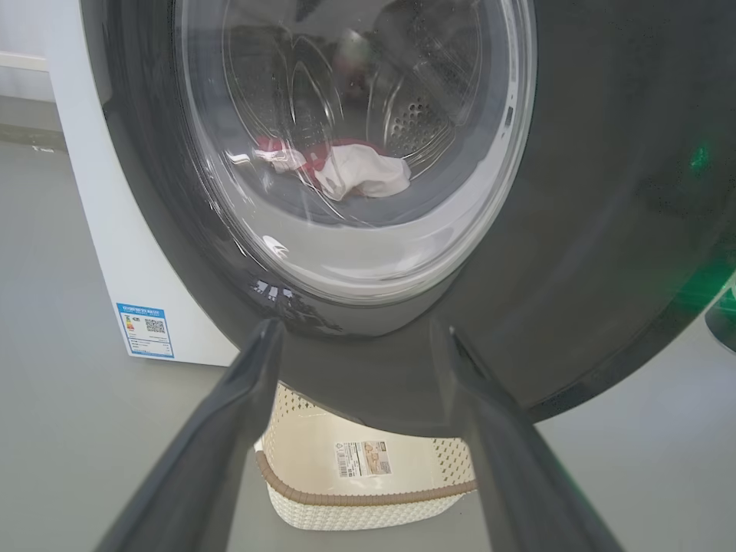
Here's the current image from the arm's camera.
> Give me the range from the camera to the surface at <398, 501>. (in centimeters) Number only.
38.4
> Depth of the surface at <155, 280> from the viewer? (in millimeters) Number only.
506
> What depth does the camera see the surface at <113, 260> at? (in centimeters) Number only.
48.4
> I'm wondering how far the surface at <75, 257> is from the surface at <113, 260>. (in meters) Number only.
0.426
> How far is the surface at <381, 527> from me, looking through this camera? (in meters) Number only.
0.469
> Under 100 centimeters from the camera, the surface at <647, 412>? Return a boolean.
True
